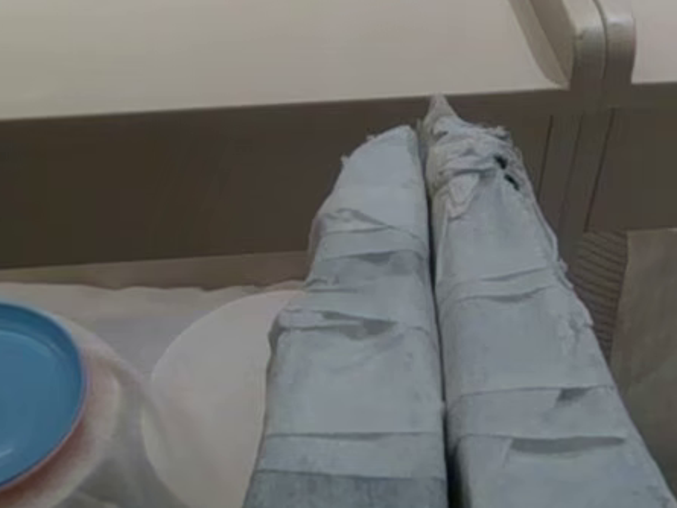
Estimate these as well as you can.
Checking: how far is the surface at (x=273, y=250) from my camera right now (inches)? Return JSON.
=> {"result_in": 20}
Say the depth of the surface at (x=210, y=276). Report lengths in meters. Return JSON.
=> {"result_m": 0.98}
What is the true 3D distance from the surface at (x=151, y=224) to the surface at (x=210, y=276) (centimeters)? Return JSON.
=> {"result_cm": 50}
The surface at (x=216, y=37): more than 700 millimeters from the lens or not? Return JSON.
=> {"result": false}
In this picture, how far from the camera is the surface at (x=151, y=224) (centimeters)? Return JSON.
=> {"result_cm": 48}
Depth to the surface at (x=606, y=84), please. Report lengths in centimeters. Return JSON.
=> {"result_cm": 45}
